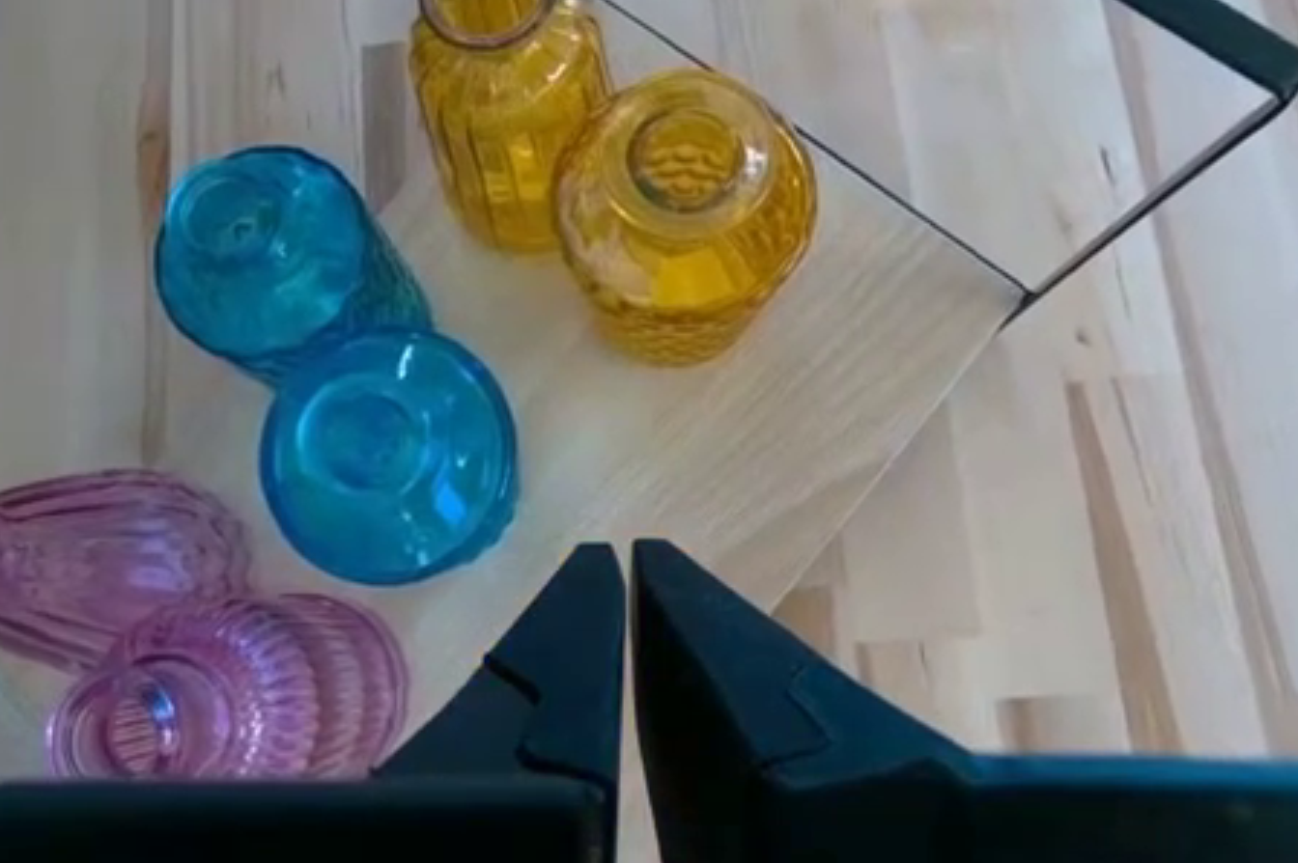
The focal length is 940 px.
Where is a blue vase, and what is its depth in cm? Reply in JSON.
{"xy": [285, 276], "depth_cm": 24.9}
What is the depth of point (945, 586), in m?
0.34
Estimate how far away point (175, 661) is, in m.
0.22
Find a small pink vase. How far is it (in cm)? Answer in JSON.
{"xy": [253, 684], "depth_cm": 22.9}
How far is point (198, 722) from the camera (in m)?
0.22
